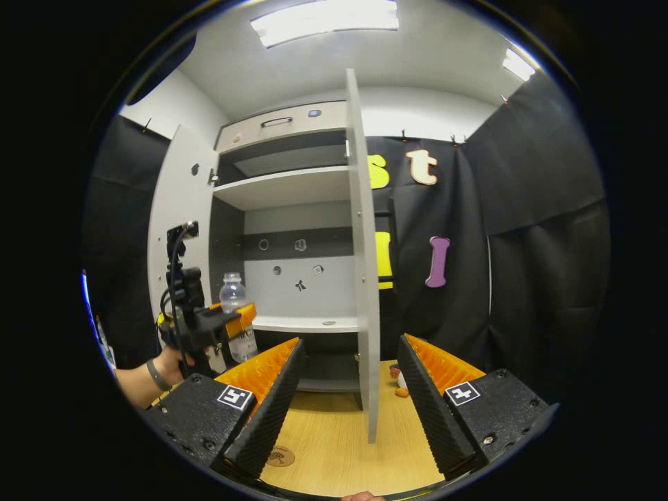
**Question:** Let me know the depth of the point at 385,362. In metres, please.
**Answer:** 0.771

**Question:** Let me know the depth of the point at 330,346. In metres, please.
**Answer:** 0.758

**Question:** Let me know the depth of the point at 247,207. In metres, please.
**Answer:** 0.842

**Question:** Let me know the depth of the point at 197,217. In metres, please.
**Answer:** 0.565

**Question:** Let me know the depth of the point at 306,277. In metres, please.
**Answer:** 0.854

